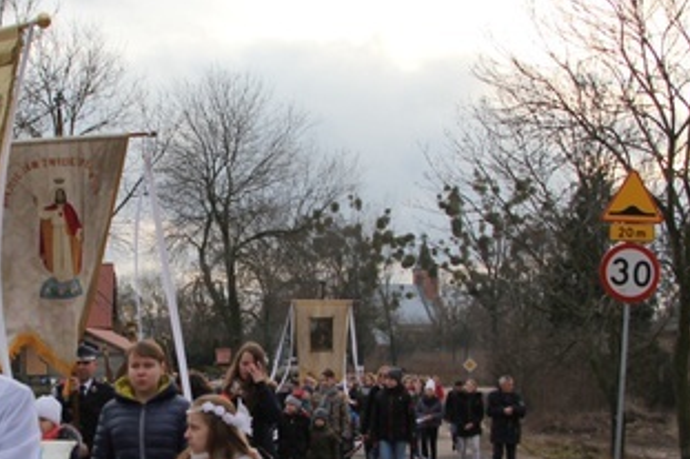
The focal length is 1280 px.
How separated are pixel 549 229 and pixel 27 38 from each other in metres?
15.1

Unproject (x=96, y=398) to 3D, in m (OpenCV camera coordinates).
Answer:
(-1.94, 1.32, 9.83)

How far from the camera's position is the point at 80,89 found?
103 ft

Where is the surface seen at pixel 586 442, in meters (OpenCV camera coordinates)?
(7.06, 6.30, 38.57)

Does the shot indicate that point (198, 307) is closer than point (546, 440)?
No

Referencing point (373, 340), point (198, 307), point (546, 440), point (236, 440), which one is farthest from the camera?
point (373, 340)

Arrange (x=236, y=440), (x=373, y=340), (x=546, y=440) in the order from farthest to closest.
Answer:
(x=373, y=340), (x=546, y=440), (x=236, y=440)

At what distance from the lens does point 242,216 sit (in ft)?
168

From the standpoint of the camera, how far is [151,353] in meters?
6.77

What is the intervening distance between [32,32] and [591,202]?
1479 cm

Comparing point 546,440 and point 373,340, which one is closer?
point 546,440

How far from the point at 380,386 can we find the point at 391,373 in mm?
439

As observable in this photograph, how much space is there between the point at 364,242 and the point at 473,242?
40432 mm

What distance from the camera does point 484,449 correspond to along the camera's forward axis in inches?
1361

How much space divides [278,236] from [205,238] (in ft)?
10.1

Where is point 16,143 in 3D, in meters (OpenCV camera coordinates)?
(-2.17, -0.58, 8.34)

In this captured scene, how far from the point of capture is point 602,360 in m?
25.0

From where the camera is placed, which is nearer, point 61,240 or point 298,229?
point 61,240

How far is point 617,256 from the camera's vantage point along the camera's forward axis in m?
14.7

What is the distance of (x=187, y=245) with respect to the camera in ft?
166

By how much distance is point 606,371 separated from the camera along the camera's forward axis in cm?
2477

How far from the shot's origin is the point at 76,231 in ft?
26.9

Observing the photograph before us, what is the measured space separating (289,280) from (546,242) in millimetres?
34847
